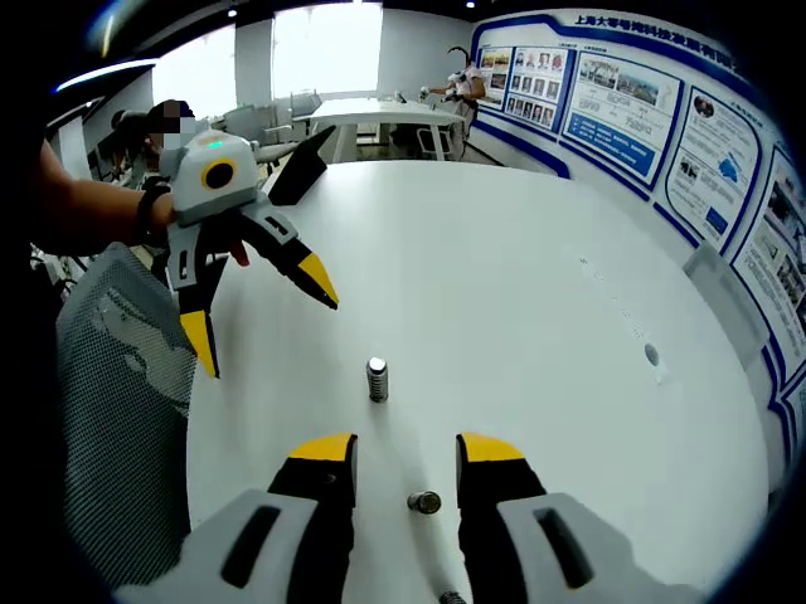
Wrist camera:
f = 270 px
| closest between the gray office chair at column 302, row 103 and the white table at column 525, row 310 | The white table. |
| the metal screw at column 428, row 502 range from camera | 122 mm. |
